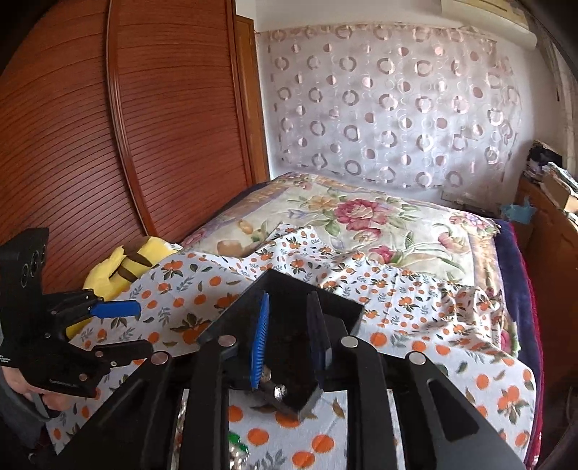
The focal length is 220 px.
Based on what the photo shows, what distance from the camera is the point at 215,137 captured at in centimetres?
101.0

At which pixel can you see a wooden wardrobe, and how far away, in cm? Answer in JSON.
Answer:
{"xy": [108, 145], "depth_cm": 57.1}

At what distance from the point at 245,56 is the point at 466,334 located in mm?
2372

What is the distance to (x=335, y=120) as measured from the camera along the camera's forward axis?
67.43 inches

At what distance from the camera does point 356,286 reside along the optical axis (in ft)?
2.150

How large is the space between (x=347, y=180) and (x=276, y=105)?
101.3 centimetres

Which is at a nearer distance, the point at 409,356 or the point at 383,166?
the point at 409,356

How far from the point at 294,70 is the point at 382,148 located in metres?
1.071

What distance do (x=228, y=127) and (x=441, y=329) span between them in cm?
126.3

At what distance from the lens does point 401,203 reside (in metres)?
1.054

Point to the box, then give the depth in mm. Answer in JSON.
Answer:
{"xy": [343, 306], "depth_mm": 221}

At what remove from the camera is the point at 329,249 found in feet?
2.691

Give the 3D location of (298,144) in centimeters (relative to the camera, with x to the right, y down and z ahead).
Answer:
(10.9, -96.7, 202.0)

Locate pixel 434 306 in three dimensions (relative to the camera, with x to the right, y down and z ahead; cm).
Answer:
(42.9, 18.2, 53.0)

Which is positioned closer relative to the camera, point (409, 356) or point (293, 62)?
point (409, 356)

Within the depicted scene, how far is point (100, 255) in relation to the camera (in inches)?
25.60

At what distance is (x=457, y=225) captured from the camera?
854 mm

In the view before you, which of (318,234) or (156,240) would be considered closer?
(156,240)

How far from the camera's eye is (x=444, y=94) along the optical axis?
108.9 centimetres
